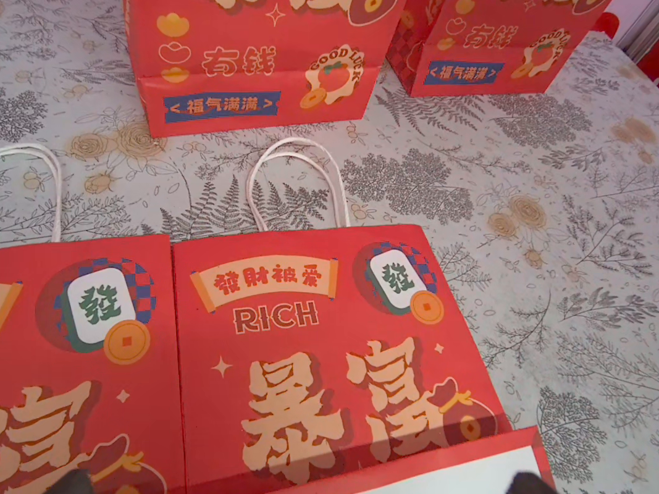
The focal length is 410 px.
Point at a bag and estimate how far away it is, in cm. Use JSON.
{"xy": [334, 374], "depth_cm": 27.2}
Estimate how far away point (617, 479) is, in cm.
27.6
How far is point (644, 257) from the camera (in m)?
0.398
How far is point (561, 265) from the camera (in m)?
0.371
